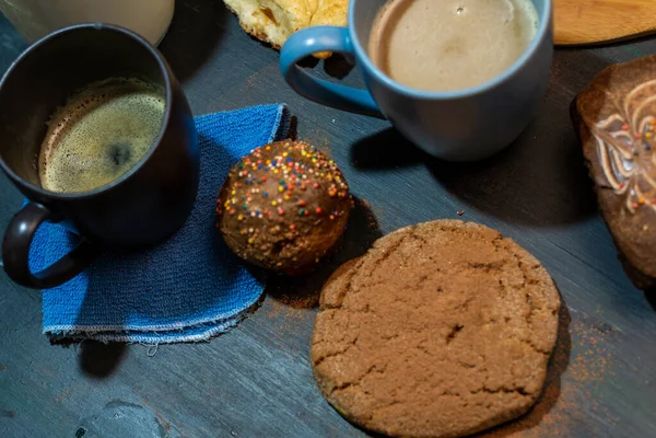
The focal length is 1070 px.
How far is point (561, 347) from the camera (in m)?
0.451
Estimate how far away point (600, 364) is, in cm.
44.7
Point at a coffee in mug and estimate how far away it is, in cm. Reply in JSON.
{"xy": [100, 134], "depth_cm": 47.4}
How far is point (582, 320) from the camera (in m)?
0.454
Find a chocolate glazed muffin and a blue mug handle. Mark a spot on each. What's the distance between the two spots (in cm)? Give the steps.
Chocolate glazed muffin: at (283, 207), depth ≈ 44.3 cm
Blue mug handle: at (320, 85), depth ≈ 47.0 cm
Gap across the image ≈ 5.6 cm
Depth gap = 47.0 − 44.3 = 2.7 cm
Distance = √(gap across the image² + depth gap²) = √(5.6² + 2.7²) = 6.2 cm
